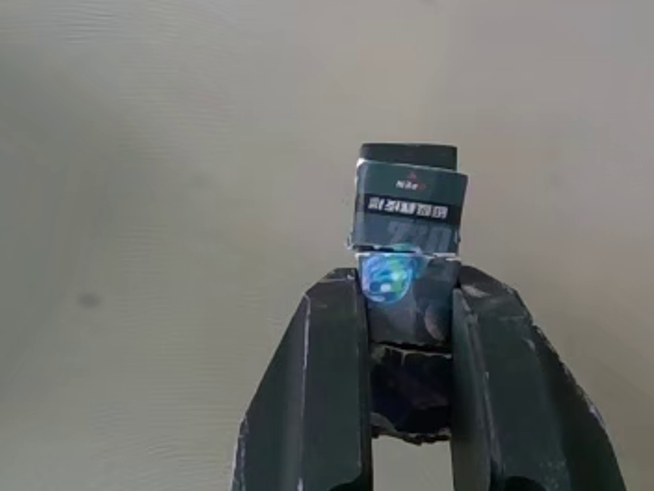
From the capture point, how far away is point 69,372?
0.128 m

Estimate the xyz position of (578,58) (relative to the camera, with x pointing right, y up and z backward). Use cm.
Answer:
(4.7, 3.5, -13.5)

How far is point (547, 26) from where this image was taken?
135 millimetres

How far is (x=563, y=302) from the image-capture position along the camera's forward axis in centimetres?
13.0

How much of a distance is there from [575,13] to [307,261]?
0.068 meters

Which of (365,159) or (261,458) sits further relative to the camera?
(365,159)

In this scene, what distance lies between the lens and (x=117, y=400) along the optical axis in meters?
0.128

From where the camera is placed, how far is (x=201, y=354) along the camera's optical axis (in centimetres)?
12.9

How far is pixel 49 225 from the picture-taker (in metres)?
0.131

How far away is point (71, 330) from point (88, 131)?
35 millimetres

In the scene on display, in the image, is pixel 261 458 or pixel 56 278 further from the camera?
pixel 56 278

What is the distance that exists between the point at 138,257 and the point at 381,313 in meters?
0.047

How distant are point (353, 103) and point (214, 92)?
2.5cm

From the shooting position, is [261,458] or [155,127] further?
[155,127]

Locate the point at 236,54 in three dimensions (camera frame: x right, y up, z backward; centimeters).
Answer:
(-1.6, 3.5, -13.4)

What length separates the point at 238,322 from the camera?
0.424 feet

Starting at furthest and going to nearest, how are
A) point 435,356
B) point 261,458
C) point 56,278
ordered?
point 56,278 > point 435,356 > point 261,458

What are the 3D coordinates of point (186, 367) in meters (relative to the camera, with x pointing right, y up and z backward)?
(-0.024, -0.021, -0.128)

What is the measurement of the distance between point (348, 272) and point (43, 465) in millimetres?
63

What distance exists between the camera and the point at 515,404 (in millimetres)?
85

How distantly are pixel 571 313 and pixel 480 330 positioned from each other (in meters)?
0.040

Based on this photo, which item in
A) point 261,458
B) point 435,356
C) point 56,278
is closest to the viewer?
point 261,458

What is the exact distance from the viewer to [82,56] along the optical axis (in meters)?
0.134
